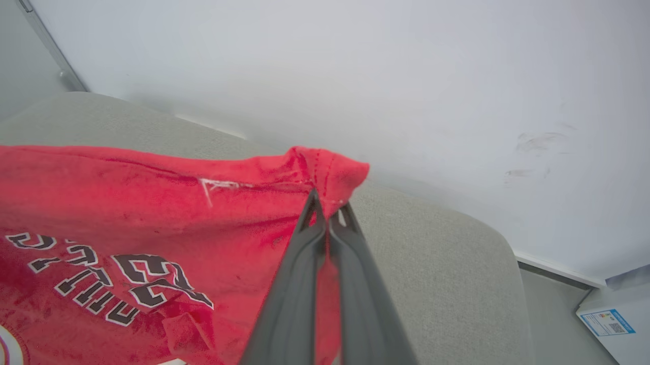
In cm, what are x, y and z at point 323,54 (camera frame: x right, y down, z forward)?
(0.1, -25.7, 50.9)

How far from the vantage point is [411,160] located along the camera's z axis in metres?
0.632

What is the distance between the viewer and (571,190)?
21.24 inches

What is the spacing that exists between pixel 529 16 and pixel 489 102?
14.9cm

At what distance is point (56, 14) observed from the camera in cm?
66.9

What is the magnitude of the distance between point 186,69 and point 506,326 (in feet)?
2.897

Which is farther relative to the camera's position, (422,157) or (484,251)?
(422,157)

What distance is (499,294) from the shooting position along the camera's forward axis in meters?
0.396

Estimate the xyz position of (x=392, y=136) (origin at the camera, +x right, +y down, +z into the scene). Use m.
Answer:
(0.167, -0.104, 0.597)

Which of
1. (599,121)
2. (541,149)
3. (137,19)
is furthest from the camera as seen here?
(137,19)

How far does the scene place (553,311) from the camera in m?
0.742

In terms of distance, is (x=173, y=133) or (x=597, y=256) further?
(x=597, y=256)

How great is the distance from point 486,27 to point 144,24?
74.9 centimetres

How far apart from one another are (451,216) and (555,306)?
65.3 centimetres

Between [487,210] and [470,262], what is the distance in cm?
31.8

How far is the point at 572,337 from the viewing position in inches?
27.38

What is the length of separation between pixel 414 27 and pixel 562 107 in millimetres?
307

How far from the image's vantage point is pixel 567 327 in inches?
28.16

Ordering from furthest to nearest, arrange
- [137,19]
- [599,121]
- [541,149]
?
[137,19] → [541,149] → [599,121]

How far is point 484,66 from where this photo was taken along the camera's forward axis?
428 millimetres

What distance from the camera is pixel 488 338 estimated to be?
0.350 m

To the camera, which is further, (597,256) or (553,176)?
(597,256)

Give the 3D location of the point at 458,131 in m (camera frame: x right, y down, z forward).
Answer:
(0.293, -0.103, 0.533)
